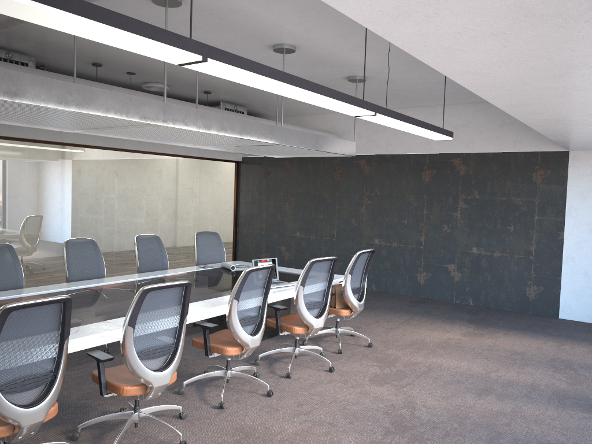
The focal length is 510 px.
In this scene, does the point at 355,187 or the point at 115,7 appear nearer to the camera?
the point at 115,7

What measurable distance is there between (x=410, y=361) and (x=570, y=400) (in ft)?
5.07

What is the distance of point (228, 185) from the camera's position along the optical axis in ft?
37.1

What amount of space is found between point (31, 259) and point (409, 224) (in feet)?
20.5

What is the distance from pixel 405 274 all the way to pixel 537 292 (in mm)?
2191

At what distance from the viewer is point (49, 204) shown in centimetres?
801

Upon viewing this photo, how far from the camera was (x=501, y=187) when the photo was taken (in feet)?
27.1

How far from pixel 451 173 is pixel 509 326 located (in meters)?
2.79

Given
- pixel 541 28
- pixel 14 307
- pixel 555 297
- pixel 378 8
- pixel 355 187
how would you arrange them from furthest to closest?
pixel 355 187, pixel 555 297, pixel 14 307, pixel 541 28, pixel 378 8

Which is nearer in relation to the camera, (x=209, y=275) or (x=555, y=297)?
(x=209, y=275)

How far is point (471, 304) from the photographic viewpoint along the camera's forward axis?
8587 millimetres

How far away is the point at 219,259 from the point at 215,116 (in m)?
3.14

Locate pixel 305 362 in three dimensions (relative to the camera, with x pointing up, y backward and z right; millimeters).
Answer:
(-1473, -5387, 100)

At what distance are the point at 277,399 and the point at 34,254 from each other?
5.29 m

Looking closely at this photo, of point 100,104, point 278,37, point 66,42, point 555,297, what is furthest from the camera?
point 555,297

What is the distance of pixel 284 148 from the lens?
6375mm

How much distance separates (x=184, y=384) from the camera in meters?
4.44

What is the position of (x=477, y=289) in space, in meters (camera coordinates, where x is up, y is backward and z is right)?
(-1.12, -8.52, 3.01)

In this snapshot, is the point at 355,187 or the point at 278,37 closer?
the point at 278,37

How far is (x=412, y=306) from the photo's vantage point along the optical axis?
8.34 m

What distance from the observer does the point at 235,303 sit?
13.8 ft

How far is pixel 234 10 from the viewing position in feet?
14.8

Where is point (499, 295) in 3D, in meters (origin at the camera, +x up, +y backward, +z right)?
(-1.20, -8.32, 3.31)
